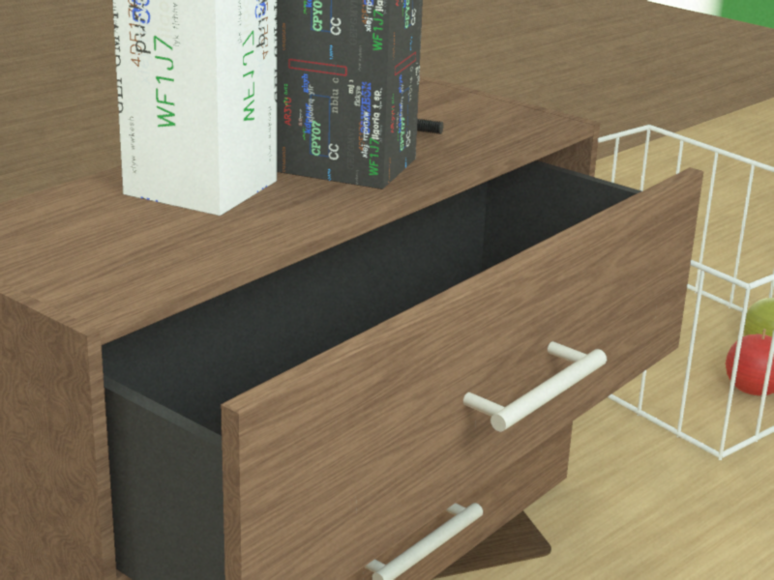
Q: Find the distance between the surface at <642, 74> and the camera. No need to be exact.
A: It's 483cm away.
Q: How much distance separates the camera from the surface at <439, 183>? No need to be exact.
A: The surface at <439, 183> sits about 88cm away.
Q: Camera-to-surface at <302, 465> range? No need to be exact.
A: Close to 68cm.
